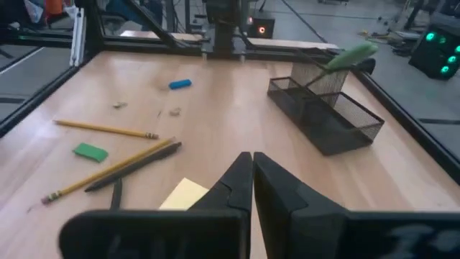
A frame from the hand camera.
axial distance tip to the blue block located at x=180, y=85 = 16.8 inches.
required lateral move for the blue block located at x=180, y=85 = Left.
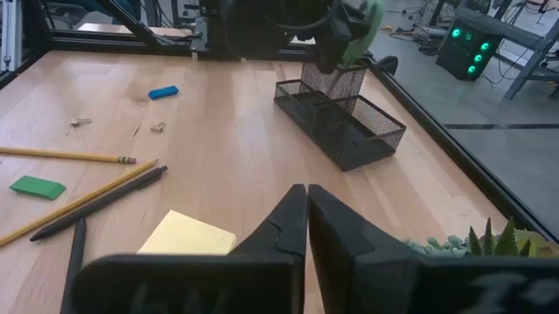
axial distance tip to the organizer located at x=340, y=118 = 14.7 inches.
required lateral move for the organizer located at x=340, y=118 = Right.
